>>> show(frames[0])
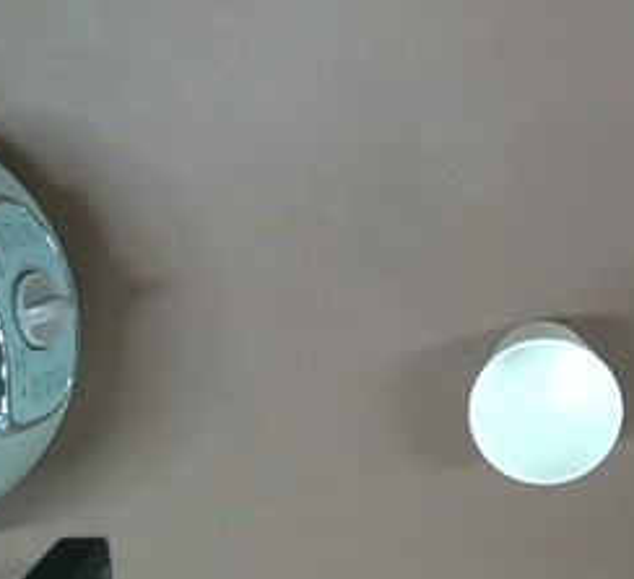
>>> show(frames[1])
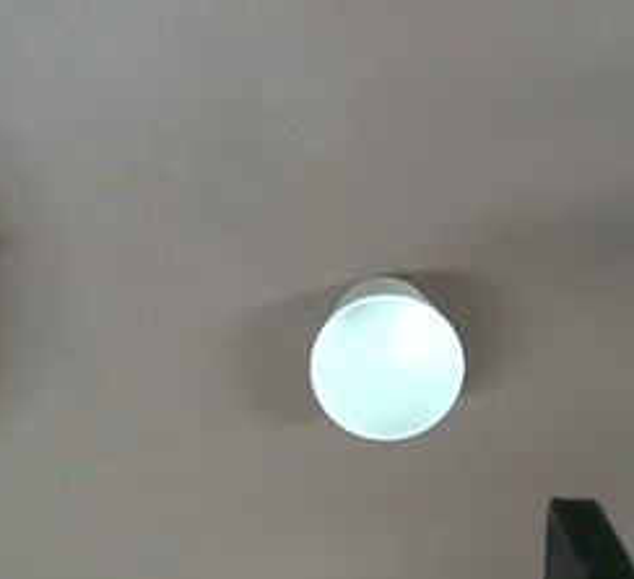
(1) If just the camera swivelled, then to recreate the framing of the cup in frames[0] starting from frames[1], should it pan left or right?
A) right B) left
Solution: B) left
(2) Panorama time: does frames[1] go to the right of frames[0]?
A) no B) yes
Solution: B) yes
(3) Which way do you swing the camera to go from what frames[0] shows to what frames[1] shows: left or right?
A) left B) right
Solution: B) right
